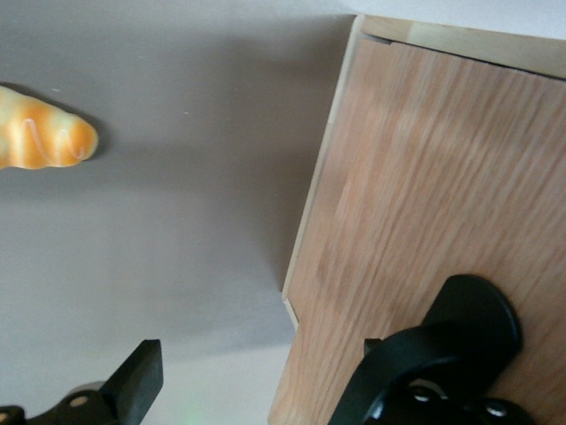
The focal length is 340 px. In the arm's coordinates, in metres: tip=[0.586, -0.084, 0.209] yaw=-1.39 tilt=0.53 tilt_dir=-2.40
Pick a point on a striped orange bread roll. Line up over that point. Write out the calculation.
Striped orange bread roll: at (42, 136)
Going straight down, the gripper lands at: (204, 153)
Offset right in the picture: about -0.116 m
Offset up in the picture: about 0.044 m
Picture right, in the arm's axes = (cos(yaw), sin(yaw)) = (cos(-1.39), sin(-1.39)) = (0.180, -0.984)
Picture up, in the arm's axes = (-sin(yaw), cos(yaw)) = (0.984, 0.180)
Move = offset right * picture right + offset up * picture up = -0.116 * (0.180, -0.984) + 0.044 * (0.984, 0.180) = (0.022, 0.122) m
New position = tip + move = (0.586, -0.084) + (0.022, 0.122) = (0.608, 0.038) m
Length of the move = sqrt(0.022^2 + 0.122^2) = 0.124 m
Lined up already (within 0.02 m)? 0.124 >= 0.02, so no
